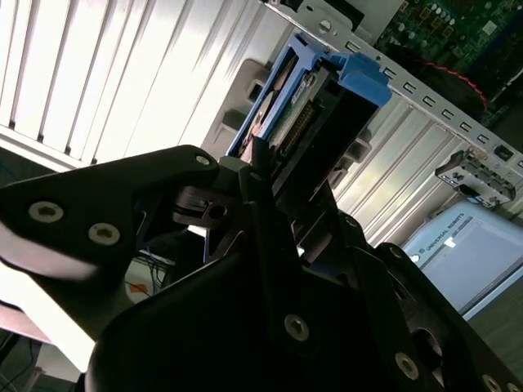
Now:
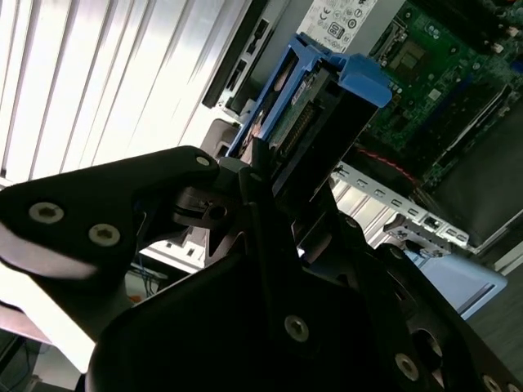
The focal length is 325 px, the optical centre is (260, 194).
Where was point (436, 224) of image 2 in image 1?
[507, 154]
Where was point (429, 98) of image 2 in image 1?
[483, 32]
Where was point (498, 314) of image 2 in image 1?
[509, 305]
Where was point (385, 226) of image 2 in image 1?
[437, 170]
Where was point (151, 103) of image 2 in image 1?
[177, 40]
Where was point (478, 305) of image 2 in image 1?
[517, 276]
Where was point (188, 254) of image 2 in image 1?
hidden
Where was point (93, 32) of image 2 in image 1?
out of view
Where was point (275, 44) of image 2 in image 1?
out of view
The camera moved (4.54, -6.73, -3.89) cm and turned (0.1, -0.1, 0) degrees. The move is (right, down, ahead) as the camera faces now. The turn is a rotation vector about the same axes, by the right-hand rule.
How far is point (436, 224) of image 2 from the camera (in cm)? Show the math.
Same point in image 1: (507, 154)
Lens distortion: small
Corrected for the turn = (507, 154) rotated by (-0.1, 0.1, 0) degrees = (508, 155)
Parallax in x = 508 − 436 = 72 px
Pixels from centre = 508 − 260 = 248 px
Depth = (focal length × move right − pixels from centre × move ahead) / parallax = (325 × 4.54 − 248 × (-3.89)) / 72 = (1475.5 − (-964.72)) / 72 = 2440.22 / 72 = 33.9 cm
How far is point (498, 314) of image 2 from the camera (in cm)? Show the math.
Same point in image 1: (509, 305)
Lens distortion: small
Corrected for the turn = (509, 305) rotated by (-0.1, 0.1, 0) degrees = (510, 306)
Parallax in x = 510 − 498 = 12 px
Pixels from centre = 510 − 260 = 250 px
Depth = (focal length × move right − pixels from centre × move ahead) / parallax = (325 × 4.54 − 250 × (-3.89)) / 12 = (1475.5 − (-972.5)) / 12 = 2448 / 12 = 204.0 cm
